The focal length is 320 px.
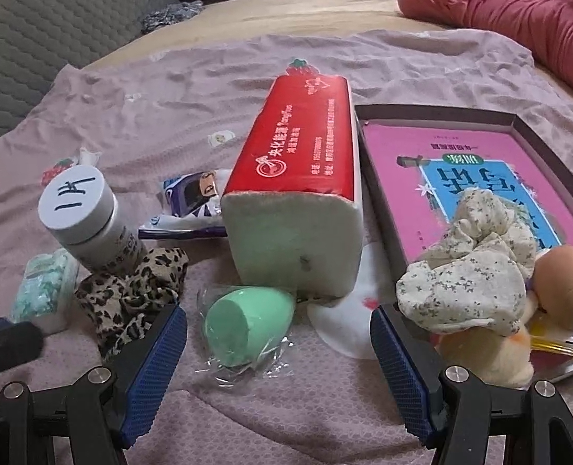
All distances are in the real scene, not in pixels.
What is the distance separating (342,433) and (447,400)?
9.8 cm

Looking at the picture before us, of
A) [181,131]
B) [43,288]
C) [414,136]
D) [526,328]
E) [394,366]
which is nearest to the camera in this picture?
[394,366]

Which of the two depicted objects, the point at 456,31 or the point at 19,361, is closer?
the point at 19,361

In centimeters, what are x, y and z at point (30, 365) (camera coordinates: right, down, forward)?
(-19.7, 10.5, 17.6)

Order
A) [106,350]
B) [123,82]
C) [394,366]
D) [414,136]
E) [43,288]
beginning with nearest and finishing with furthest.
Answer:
[394,366] < [106,350] < [43,288] < [414,136] < [123,82]

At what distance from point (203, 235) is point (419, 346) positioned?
17.9 cm

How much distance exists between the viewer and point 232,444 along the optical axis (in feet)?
0.50

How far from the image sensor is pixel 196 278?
235 millimetres

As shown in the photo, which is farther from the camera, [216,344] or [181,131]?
[181,131]

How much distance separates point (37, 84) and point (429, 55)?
96.9cm

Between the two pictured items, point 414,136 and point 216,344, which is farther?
point 414,136

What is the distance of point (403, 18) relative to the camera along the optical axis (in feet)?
2.96

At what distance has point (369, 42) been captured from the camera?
0.59m

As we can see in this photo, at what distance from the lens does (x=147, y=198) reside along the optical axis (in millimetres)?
298

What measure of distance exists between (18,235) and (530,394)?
0.42m

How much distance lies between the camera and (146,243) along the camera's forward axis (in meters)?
0.24

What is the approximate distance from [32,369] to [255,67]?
53.7 cm

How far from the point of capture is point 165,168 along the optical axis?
0.33 m

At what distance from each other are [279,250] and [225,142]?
214 mm

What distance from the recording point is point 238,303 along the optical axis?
6.74 inches

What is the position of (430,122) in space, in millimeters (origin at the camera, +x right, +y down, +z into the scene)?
(169, -127, 336)

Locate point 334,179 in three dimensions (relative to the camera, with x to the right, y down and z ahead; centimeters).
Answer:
(2.5, -2.7, 16.4)

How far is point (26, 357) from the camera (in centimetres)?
10.4
